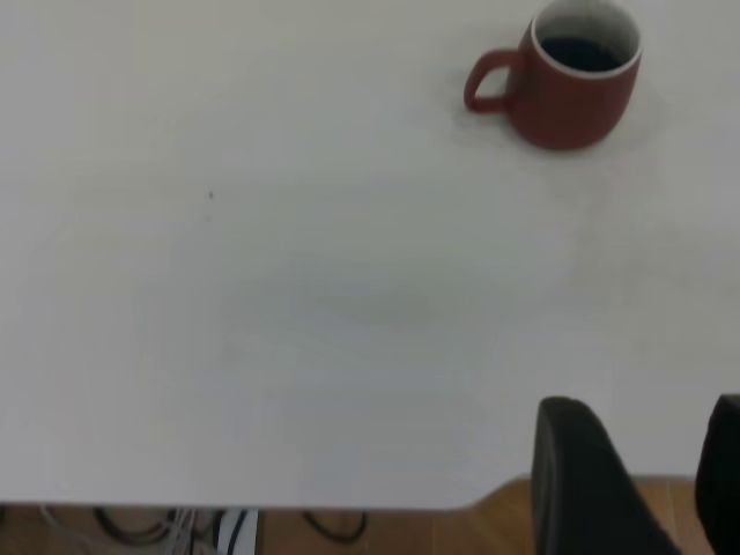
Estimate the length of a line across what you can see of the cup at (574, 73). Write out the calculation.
Physical span ≈ 9.4 cm
Edges: (520, 44), (627, 103)
Span in the image = √((627 - 520)² + (103 - 44)²) = 122 px
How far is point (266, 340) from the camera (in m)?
0.499
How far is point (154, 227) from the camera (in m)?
0.539
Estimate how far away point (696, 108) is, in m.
0.586
